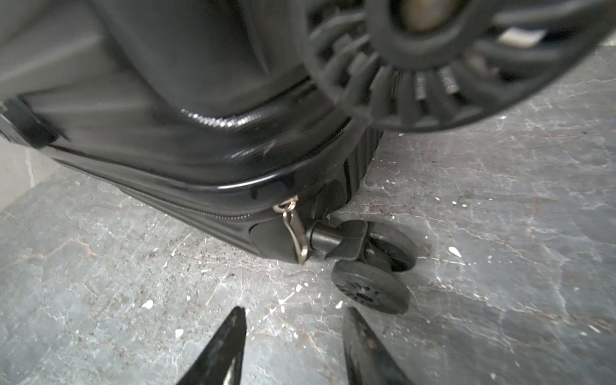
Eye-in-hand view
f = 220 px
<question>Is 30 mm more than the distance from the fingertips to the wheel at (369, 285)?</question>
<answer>no</answer>
